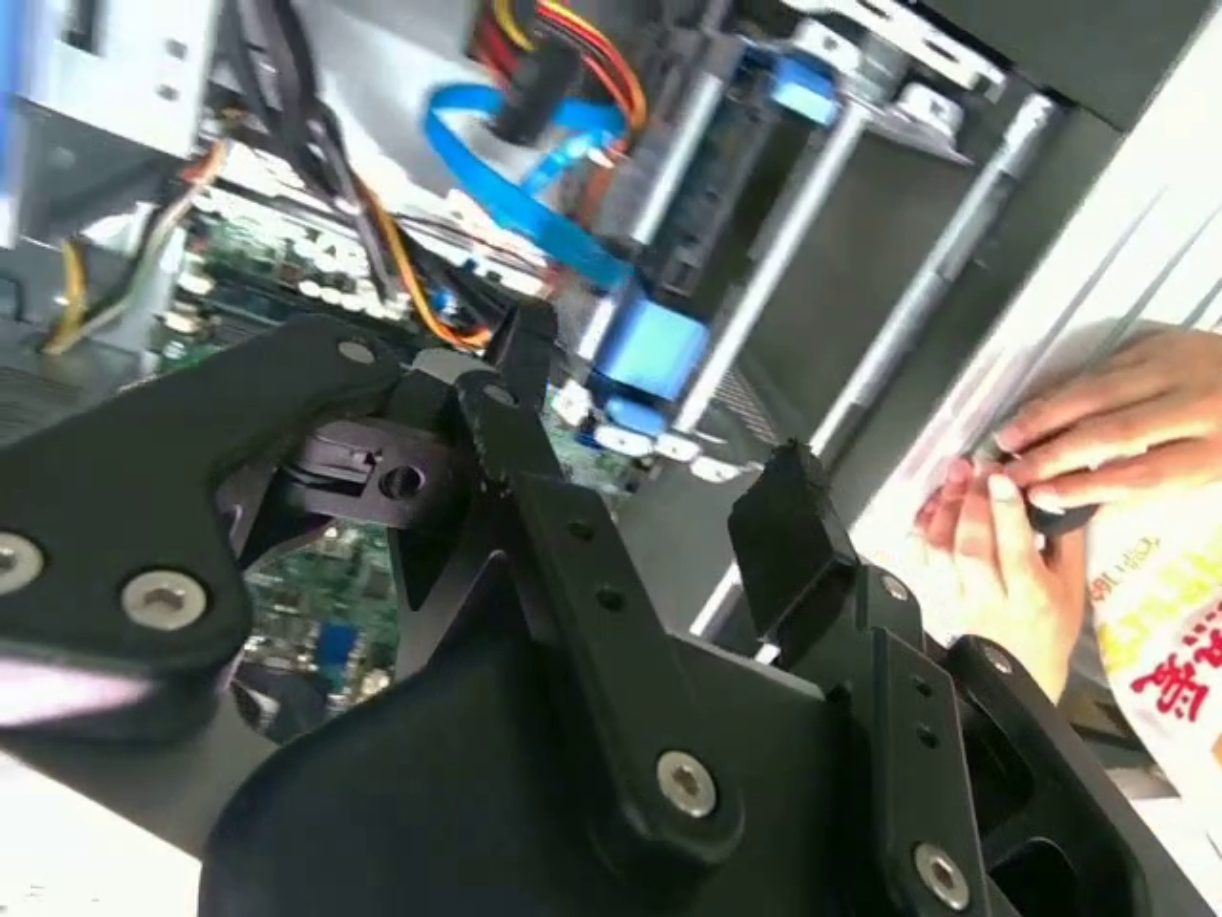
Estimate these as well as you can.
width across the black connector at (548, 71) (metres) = 0.012
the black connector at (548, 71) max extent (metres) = 0.023
